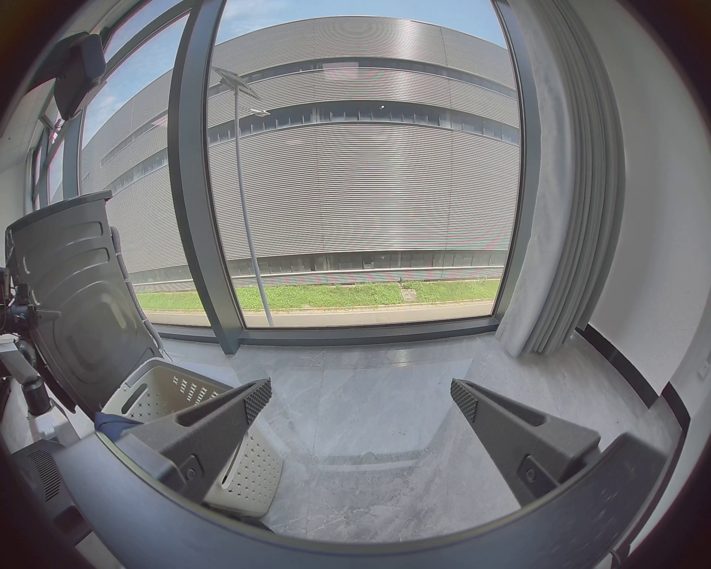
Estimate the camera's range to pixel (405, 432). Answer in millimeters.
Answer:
518
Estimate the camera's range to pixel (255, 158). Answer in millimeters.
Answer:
630
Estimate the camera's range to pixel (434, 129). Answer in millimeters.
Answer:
602
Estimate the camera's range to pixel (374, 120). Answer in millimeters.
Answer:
590
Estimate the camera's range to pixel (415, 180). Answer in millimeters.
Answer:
696
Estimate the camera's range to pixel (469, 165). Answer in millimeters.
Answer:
663
